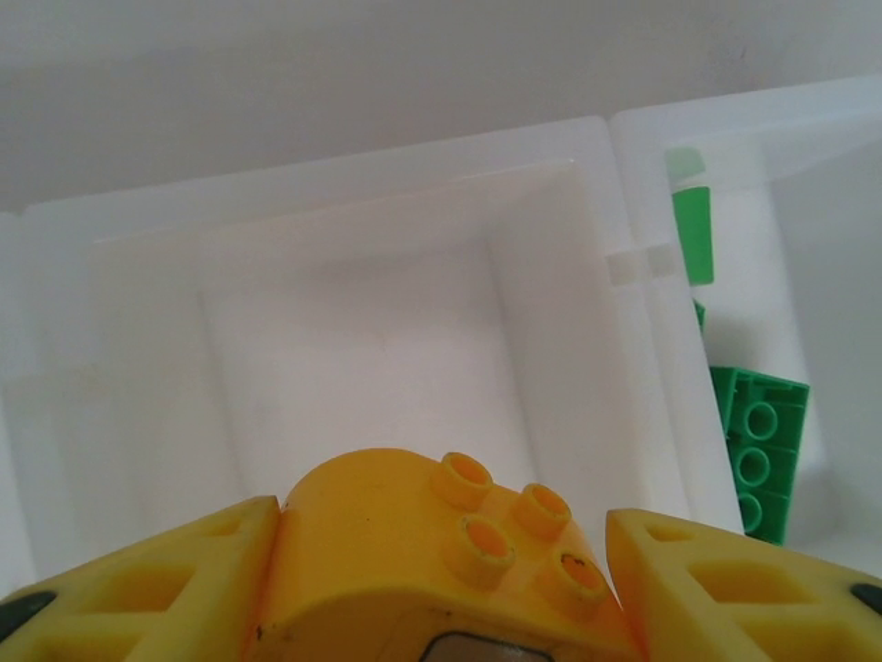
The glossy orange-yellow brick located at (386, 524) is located 1.0 in from the end effector's fingertips.
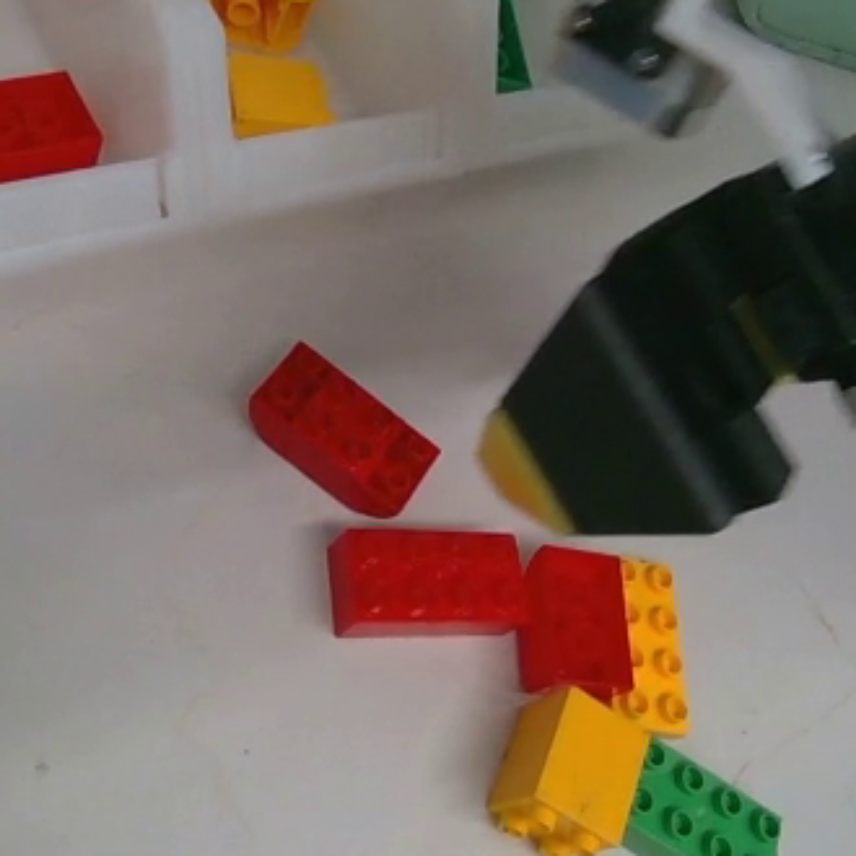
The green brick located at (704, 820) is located 11.1 in from the end effector's fingertips.
